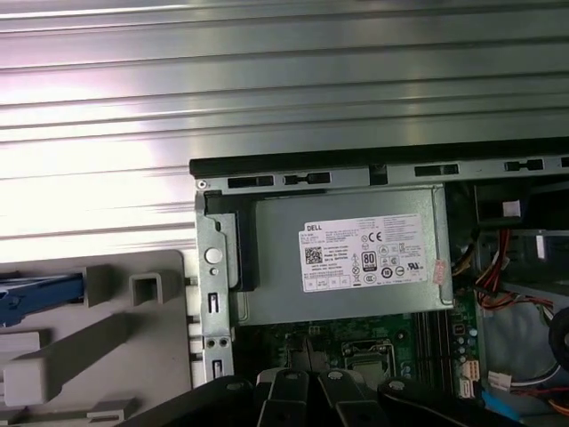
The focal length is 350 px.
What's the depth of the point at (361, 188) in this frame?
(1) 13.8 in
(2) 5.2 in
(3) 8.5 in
(3)
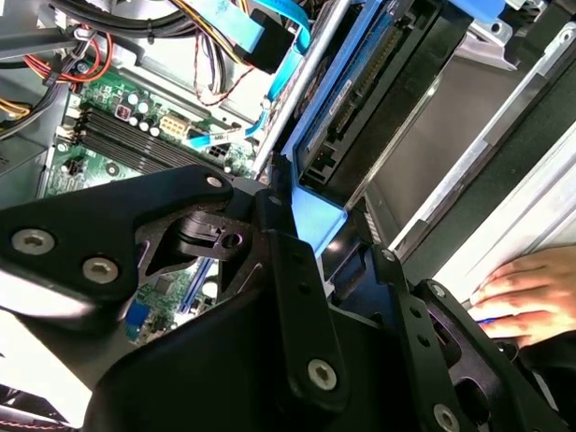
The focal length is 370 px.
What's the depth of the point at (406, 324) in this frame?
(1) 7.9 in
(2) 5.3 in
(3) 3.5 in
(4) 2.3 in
(3)
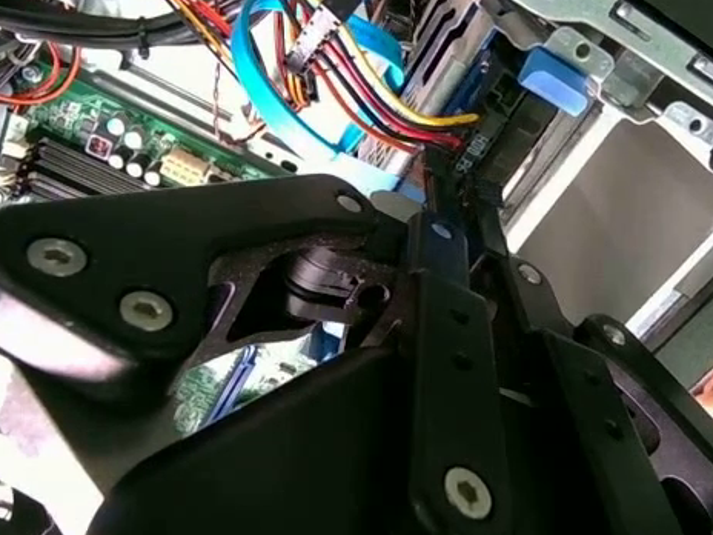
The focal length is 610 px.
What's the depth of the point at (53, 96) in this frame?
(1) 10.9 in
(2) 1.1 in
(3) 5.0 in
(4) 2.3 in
(1)
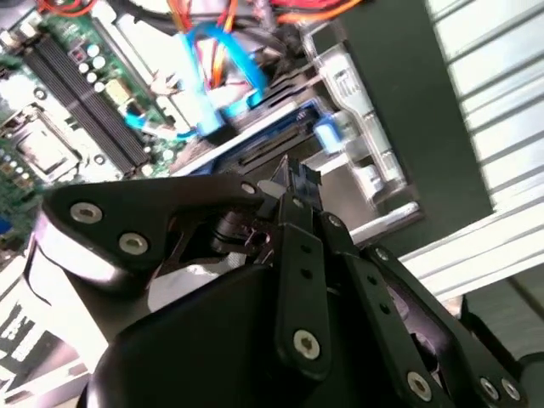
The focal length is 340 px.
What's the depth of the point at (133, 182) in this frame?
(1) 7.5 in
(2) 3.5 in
(2)
